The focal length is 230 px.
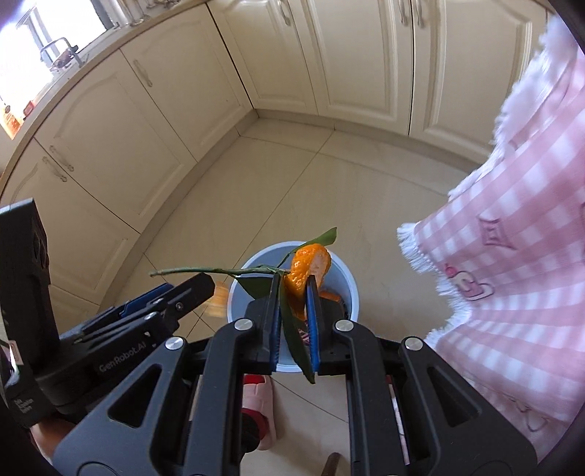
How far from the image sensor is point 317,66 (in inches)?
27.67

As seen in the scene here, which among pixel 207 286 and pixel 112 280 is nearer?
pixel 207 286

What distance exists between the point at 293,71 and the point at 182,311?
958mm

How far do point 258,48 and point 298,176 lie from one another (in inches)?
23.69

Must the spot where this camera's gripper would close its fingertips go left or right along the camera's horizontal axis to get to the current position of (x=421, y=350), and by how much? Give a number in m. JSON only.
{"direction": "right", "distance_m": 0.043}

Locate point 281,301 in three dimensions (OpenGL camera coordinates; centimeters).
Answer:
(-0.6, -3.7, -10.6)

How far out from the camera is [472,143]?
1.868ft

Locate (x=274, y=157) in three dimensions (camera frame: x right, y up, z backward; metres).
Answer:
(-0.086, 0.307, -0.983)

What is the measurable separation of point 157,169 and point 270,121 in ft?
2.152

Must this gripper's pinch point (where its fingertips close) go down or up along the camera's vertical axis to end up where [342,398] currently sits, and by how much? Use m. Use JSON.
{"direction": "down", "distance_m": 0.426}

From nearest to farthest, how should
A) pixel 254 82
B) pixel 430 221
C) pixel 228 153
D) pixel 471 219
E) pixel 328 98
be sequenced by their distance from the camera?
pixel 471 219 < pixel 430 221 < pixel 328 98 < pixel 254 82 < pixel 228 153

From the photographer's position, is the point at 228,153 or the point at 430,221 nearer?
the point at 430,221

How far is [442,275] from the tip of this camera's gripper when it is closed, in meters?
0.159

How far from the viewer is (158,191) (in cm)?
86.6

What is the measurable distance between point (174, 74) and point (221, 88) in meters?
0.272

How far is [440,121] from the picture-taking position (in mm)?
598

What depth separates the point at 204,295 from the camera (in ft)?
0.467

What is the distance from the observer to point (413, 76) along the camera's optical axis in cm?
52.9

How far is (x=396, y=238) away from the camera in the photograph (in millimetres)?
662

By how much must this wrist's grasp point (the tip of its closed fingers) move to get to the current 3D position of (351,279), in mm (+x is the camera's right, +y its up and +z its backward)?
(100, -57, -248)

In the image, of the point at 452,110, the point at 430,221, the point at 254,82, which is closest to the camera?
the point at 430,221

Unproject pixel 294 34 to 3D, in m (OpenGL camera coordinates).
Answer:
(0.003, 0.699, -0.605)

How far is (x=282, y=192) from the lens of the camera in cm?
86.7

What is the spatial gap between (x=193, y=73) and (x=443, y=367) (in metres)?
1.103

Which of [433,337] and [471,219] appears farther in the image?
[433,337]

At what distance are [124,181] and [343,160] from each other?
90.0 centimetres

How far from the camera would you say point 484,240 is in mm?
110
